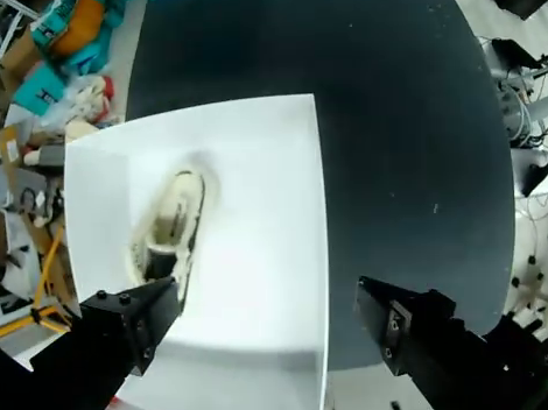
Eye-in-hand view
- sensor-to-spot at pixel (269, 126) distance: 27 centimetres
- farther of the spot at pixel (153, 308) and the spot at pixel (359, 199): the spot at pixel (359, 199)
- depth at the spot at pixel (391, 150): 31 centimetres
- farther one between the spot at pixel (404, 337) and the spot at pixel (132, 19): the spot at pixel (132, 19)
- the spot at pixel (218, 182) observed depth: 34 centimetres
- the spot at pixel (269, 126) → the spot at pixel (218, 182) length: 12 centimetres
